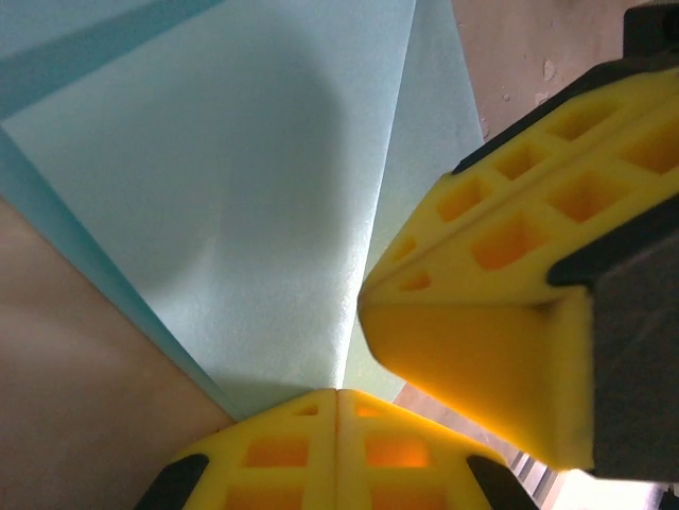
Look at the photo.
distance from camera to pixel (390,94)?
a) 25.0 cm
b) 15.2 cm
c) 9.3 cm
c
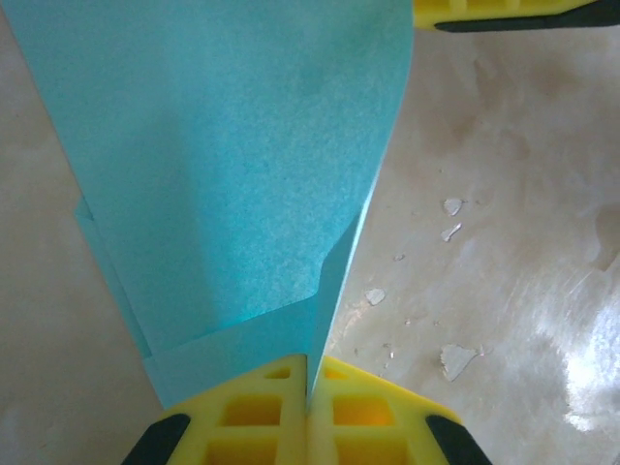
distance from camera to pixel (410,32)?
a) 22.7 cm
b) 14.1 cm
b
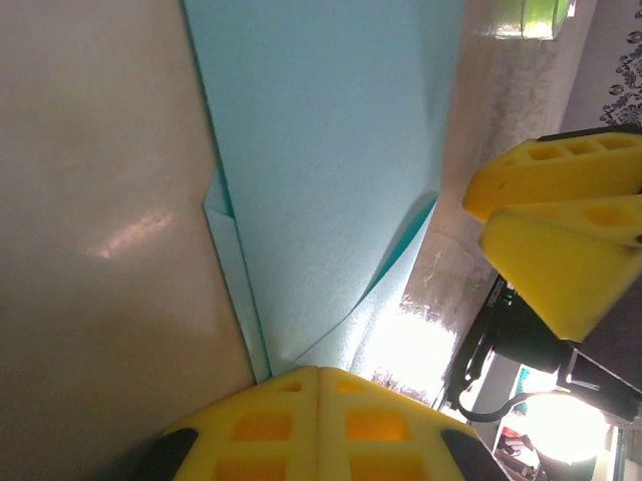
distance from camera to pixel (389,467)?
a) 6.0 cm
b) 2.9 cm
a
